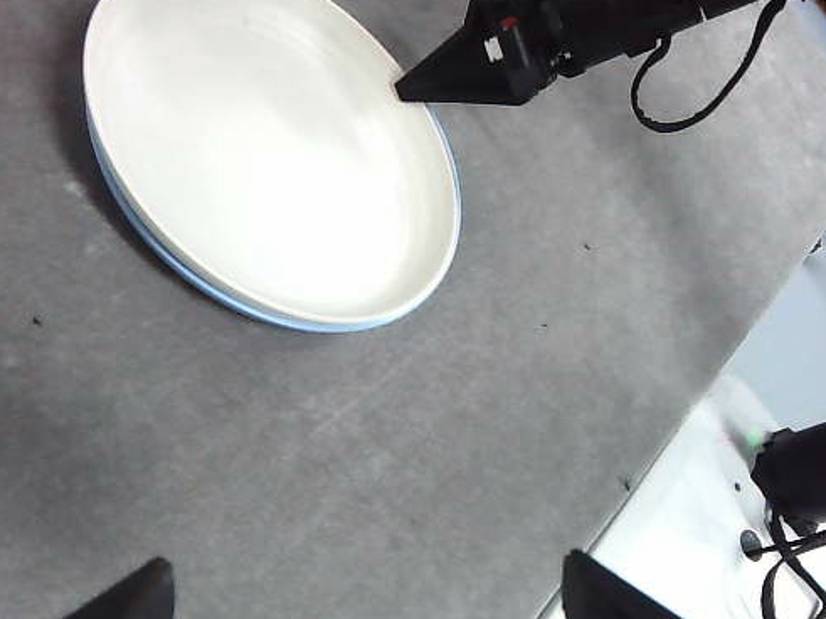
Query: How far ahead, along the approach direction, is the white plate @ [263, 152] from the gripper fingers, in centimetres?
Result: approx. 31.3 centimeters
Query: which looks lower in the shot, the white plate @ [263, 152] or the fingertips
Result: the fingertips
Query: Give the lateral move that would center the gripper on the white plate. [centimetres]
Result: 5.7 centimeters to the left
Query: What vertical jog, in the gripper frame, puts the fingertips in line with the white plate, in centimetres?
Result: 4.9 centimeters up
